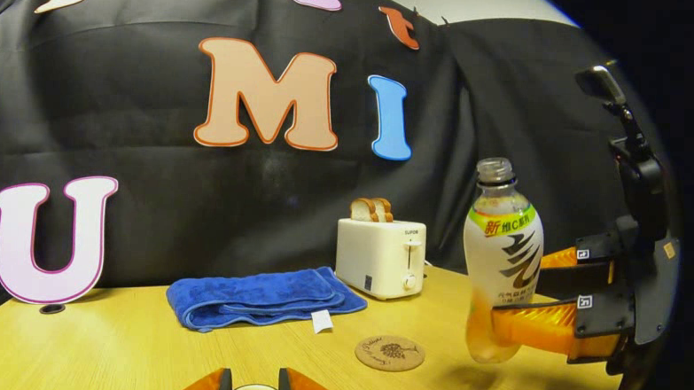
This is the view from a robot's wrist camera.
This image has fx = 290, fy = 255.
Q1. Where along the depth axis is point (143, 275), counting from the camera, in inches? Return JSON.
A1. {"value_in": 18.7}

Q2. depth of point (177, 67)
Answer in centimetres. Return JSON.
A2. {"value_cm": 51.4}

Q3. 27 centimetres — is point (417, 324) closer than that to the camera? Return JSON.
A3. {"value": false}

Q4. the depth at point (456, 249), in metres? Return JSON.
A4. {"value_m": 1.098}

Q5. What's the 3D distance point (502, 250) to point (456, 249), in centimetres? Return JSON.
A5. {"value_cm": 99.4}

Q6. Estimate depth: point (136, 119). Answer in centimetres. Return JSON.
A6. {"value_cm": 47.4}

